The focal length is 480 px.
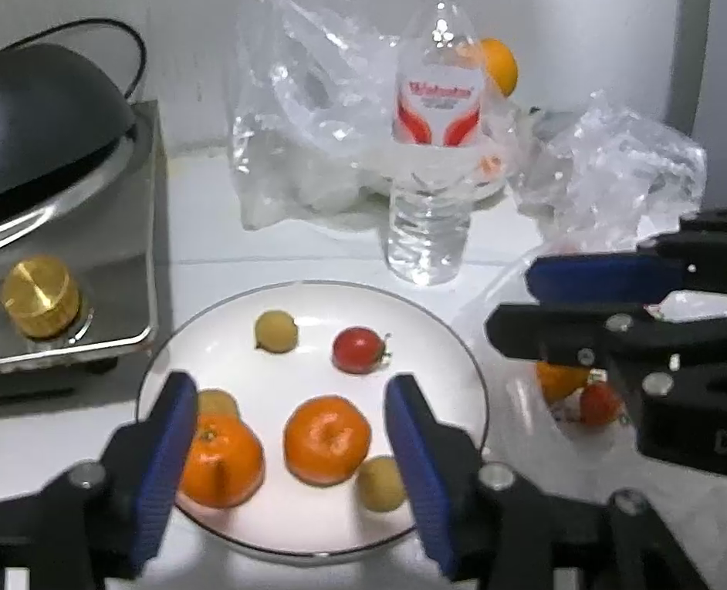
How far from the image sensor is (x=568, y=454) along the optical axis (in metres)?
0.24

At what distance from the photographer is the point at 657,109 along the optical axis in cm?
80.9

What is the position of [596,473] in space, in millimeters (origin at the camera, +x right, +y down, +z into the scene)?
(133, 99, 227)

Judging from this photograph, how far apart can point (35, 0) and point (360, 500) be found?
62.8cm

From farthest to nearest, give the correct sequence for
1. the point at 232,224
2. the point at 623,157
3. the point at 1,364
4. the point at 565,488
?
the point at 232,224 → the point at 623,157 → the point at 565,488 → the point at 1,364

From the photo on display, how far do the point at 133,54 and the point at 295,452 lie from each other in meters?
0.53

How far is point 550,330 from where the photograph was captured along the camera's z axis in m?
0.13

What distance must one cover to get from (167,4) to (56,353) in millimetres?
477

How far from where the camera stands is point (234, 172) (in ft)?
1.23

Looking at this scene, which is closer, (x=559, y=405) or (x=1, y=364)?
(x=1, y=364)

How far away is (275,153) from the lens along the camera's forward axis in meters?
0.38

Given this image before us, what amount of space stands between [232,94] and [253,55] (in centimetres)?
4.8

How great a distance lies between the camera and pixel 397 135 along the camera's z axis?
0.30 meters

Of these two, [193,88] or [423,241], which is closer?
[423,241]

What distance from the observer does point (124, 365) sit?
10.83 inches

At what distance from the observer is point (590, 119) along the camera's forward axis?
329 mm

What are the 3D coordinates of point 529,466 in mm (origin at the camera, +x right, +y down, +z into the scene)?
(91, 91, 232)
